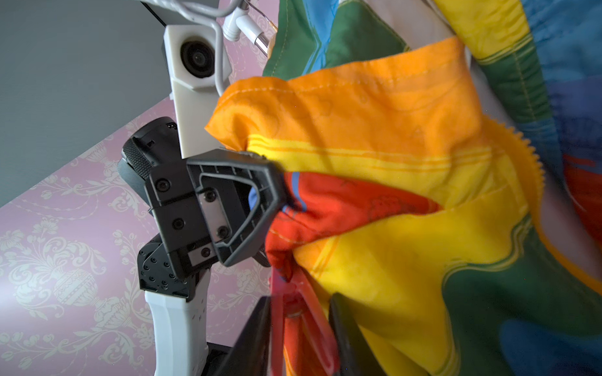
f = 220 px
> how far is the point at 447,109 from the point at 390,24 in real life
6.4 cm
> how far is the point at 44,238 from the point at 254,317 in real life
86.4 cm
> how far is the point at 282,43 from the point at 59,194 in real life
84.8 cm
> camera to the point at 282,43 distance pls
14.6 cm
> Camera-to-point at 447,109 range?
7.5 cm
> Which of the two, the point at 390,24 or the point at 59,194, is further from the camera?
the point at 59,194
